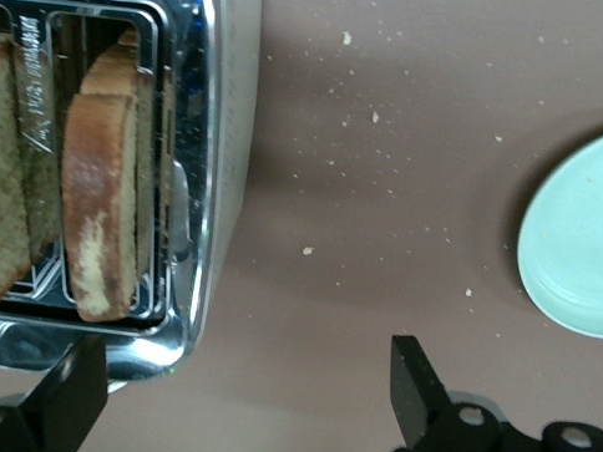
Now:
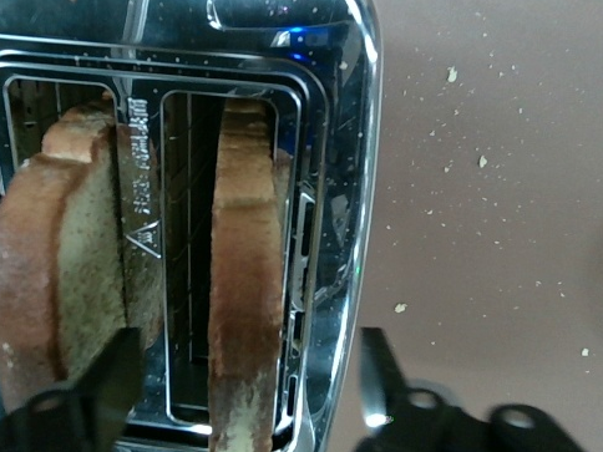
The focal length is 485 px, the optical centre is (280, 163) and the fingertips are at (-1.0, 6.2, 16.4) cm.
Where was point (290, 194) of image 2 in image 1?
[153, 101]
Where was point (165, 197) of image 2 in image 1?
[55, 102]
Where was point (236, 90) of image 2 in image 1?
[107, 13]
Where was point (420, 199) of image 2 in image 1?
[322, 151]
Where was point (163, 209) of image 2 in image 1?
[54, 112]
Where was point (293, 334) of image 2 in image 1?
[164, 225]
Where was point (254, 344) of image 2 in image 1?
[96, 189]
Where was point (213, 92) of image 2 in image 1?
[90, 15]
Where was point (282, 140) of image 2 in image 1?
[142, 54]
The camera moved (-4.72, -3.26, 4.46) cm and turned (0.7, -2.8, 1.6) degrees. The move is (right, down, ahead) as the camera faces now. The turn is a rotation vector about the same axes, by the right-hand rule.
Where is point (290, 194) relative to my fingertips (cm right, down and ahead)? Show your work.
Same point in image 1: (153, 101)
Lens distortion: small
With the camera's turn undone = (153, 101) rotated by (-0.7, 2.8, -1.6) degrees = (177, 111)
Shift in x = 177 - 290 = -113 px
Pixels from centre = 177 - 280 = -103 px
Depth = (focal length * move right - pixels from centre * move ahead) / shift = (485 * (-4.72) - (-103) * 4.46) / (-113) = (-2289.2 - (-459.38)) / (-113) = -1829.82 / (-113) = 16.2 cm
Right of the camera = (x - centre x) * depth / focal length = (290 - 280) * 16.2 / 485 = 0.3 cm
Down from the camera = (y - centre y) * depth / focal length = (194 - 163) * 16.2 / 485 = 1.0 cm
Offset = (right, down, depth) - fingertips = (0.3, 1.0, 16.2) - (-1.0, 6.2, 16.4) = (1.3, -5.2, -0.2) cm
Would closing now pinch that exact spot? no
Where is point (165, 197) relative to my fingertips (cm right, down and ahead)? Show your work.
Same point in image 1: (55, 102)
Lens distortion: small
With the camera's turn undone = (55, 102) rotated by (-0.7, 2.8, -1.6) degrees = (82, 115)
Shift in x = 82 - 165 = -83 px
Pixels from centre = 82 - 280 = -198 px
Depth = (focal length * move right - pixels from centre * move ahead) / shift = (485 * (-4.72) - (-198) * 4.46) / (-83) = (-2289.2 - (-883.08)) / (-83) = -1406.12 / (-83) = 16.9 cm
Right of the camera = (x - centre x) * depth / focal length = (165 - 280) * 16.9 / 485 = -4.0 cm
Down from the camera = (y - centre y) * depth / focal length = (197 - 163) * 16.9 / 485 = 1.2 cm
Offset = (right, down, depth) - fingertips = (-4.0, 1.2, 16.9) - (-1.0, 6.2, 16.4) = (-3.0, -5.0, 0.5) cm
Would closing now pinch that exact spot? no
